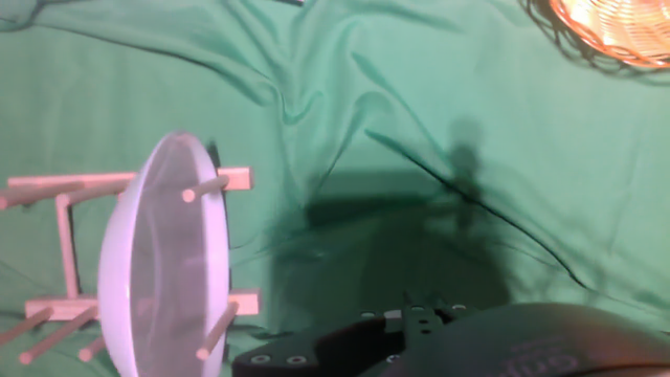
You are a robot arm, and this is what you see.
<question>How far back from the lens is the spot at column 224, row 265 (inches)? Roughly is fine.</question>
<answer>17 inches</answer>
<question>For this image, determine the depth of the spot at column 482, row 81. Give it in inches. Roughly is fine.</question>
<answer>16 inches</answer>
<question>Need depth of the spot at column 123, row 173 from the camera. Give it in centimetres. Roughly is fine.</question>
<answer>42 centimetres</answer>
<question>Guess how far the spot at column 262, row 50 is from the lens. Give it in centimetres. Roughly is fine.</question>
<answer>41 centimetres</answer>
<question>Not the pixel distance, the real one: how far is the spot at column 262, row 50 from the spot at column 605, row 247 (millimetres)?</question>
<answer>350 millimetres</answer>
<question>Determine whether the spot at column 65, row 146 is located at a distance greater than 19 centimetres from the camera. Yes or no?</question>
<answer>yes</answer>
